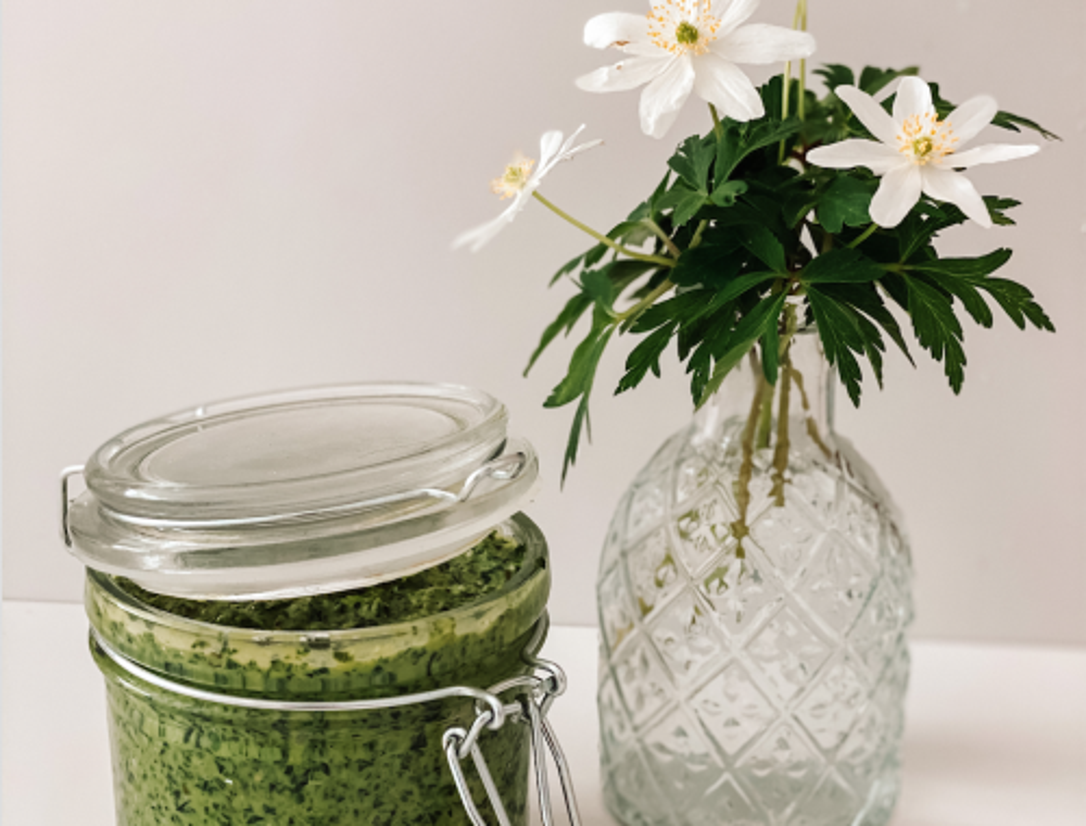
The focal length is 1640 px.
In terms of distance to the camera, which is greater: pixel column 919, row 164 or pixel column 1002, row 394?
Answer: pixel column 1002, row 394
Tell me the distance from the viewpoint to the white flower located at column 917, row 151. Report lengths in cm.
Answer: about 32.3 cm
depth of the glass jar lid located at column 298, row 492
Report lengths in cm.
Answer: about 32.1 cm
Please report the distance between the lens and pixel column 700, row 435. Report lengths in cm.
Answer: about 38.8 cm
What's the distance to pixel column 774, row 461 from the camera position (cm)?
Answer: about 37.7 cm
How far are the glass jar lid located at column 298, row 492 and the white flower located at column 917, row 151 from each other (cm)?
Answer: about 13.9 cm
